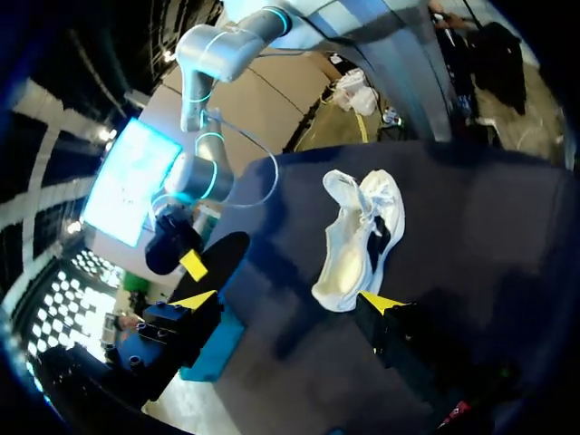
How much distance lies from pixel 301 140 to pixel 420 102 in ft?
6.889

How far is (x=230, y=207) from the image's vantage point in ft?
3.326

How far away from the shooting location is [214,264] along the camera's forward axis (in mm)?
228

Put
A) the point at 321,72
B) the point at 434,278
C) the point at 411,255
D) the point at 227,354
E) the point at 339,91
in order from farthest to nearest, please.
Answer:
the point at 321,72, the point at 339,91, the point at 227,354, the point at 411,255, the point at 434,278

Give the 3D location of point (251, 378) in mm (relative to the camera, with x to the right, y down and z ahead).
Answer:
(-105, 444, 403)

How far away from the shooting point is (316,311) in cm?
38.6

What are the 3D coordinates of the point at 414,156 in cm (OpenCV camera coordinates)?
(29.3, -15.2, 35.6)

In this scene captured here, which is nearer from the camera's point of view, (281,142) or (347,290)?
(347,290)

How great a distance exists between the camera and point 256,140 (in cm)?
217.1

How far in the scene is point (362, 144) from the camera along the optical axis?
49.5cm

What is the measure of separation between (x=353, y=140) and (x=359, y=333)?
5.834ft

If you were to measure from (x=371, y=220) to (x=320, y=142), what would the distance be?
2.008 m

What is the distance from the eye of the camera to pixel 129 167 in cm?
118.8

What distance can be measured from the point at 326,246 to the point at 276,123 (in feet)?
7.398

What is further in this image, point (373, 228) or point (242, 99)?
point (242, 99)

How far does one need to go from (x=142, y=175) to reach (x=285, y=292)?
64.01 inches

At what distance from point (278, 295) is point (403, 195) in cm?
39.4

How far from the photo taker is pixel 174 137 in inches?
63.98

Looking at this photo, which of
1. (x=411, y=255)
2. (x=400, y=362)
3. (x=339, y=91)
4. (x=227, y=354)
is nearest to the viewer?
(x=400, y=362)

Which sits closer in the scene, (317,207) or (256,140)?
(317,207)

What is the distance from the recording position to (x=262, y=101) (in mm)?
2042

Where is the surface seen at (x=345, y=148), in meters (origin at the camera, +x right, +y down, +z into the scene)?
(0.177, -0.228, 0.543)

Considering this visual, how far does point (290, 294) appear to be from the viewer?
46.2 cm
